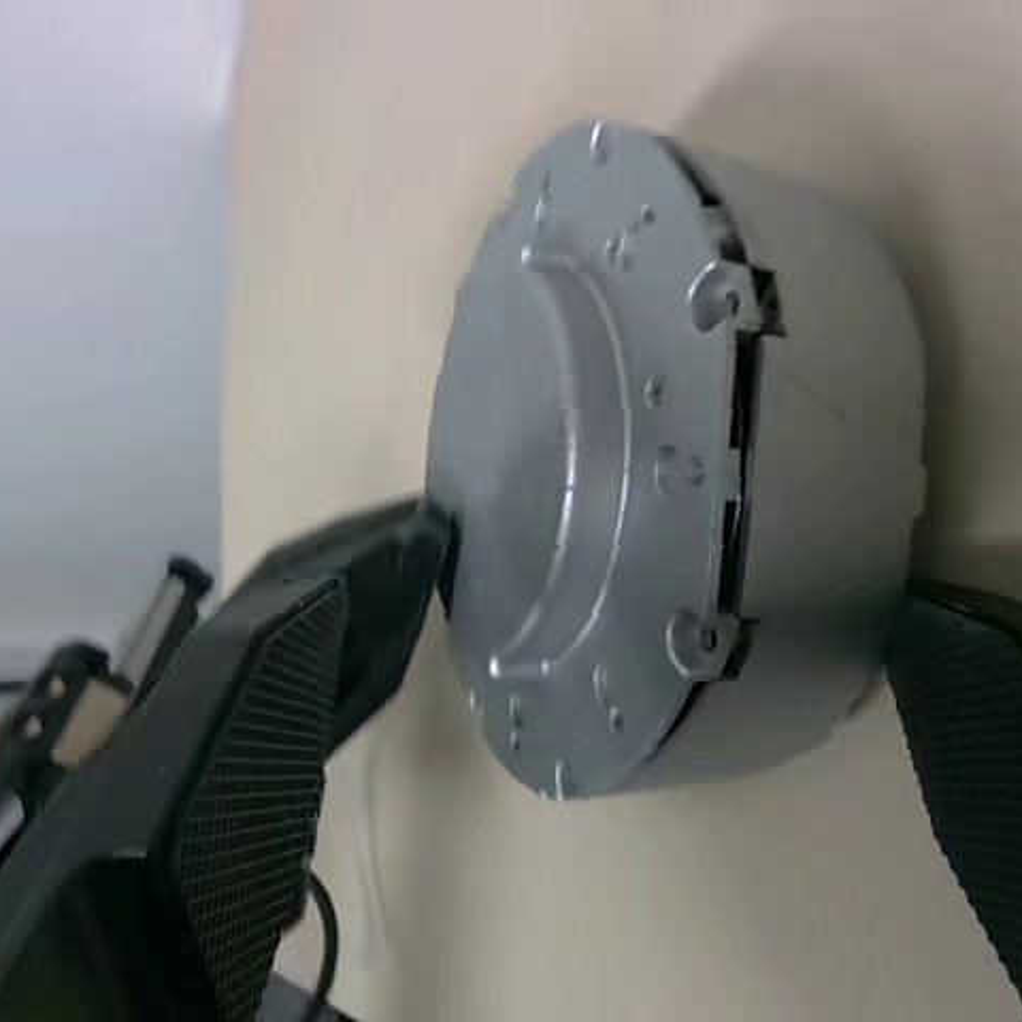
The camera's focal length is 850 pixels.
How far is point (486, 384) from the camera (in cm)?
12.2
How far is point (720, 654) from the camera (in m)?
0.079
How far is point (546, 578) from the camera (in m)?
0.107
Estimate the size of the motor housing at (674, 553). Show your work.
Physical size ≈ 6.8 cm
Edge pixels: (674, 141), (674, 782)
Size in the image = 782 − 141 = 641 px
